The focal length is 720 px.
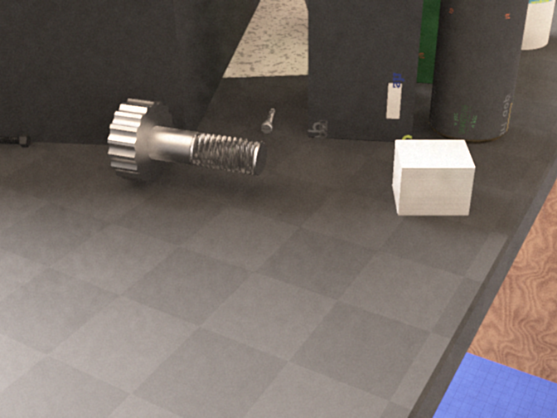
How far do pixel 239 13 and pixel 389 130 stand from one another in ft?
0.768

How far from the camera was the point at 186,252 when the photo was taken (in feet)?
1.220

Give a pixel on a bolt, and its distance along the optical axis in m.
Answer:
(11, 140), 0.475 m

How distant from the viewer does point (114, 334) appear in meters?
0.320

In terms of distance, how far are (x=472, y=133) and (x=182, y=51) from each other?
0.623 ft

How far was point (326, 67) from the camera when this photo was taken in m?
0.453

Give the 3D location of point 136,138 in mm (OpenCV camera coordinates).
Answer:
(-79, -39, 404)

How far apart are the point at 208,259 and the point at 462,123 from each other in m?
0.196

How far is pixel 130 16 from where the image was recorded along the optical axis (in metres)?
0.429

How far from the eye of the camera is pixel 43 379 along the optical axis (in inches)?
11.73

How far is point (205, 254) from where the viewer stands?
37.0cm

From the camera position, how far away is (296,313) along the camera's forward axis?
329 mm

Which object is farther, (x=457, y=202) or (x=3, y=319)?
(x=457, y=202)

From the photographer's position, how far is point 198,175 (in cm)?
44.1

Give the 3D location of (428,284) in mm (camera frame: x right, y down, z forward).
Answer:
(72, 36, 345)

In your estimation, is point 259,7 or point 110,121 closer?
point 110,121

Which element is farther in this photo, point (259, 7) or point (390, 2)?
point (259, 7)

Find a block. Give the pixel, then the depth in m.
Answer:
[433,177], 0.384 m

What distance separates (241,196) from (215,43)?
0.171m
